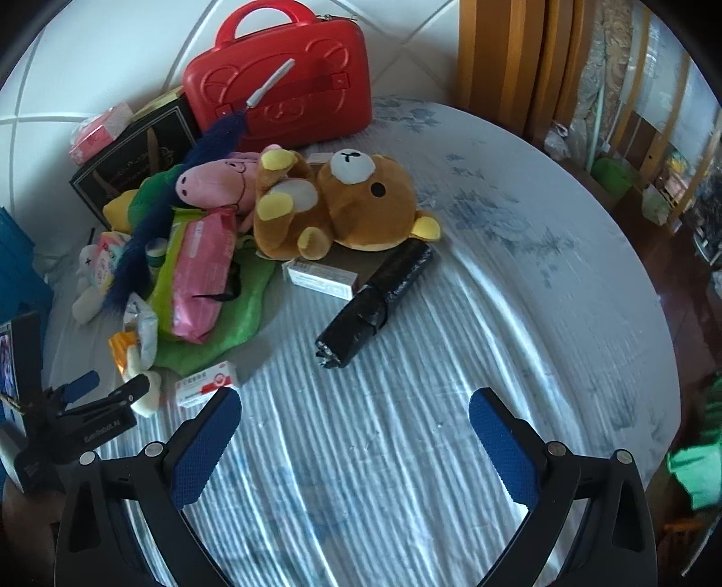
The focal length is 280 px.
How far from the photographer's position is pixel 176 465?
6.1cm

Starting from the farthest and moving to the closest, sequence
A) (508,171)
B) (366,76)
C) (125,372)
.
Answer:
(508,171) > (366,76) > (125,372)

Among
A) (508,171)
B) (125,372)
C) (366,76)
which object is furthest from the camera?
(508,171)

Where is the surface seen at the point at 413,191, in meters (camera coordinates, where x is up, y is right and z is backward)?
(0.121, 0.060, -0.265)

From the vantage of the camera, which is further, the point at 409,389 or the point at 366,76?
the point at 366,76

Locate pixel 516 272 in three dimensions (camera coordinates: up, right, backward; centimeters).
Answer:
(4.1, 18.3, -27.8)

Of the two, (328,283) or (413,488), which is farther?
(328,283)

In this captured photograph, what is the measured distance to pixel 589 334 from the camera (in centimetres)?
23.2

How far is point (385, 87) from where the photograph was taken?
52.6 centimetres

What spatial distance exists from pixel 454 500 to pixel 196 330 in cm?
29.0

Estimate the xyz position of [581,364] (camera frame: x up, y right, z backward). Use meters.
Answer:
(-0.059, 0.241, -0.219)

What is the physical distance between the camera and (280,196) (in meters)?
0.210

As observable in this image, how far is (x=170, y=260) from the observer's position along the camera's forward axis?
23.9 cm

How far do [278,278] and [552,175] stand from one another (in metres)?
0.483

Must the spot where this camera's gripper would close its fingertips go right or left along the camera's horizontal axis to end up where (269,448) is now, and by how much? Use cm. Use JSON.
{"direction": "left", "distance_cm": 8.0}

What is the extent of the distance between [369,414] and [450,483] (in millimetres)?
95

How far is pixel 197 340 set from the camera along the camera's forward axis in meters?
0.256

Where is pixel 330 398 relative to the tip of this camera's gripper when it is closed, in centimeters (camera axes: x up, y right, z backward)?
(-4.4, -2.4, -10.9)

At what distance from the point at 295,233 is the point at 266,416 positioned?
17.0 centimetres

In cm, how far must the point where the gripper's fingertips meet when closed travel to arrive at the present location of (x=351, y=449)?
12.1

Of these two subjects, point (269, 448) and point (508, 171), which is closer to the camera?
point (269, 448)

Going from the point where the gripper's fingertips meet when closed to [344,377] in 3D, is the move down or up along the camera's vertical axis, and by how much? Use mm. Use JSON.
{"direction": "down", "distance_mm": 26}

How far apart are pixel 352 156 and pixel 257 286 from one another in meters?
0.166

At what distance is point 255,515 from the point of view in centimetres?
19.0

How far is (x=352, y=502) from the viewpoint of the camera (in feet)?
0.635

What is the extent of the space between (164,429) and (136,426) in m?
0.054

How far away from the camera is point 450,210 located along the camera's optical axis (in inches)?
12.98
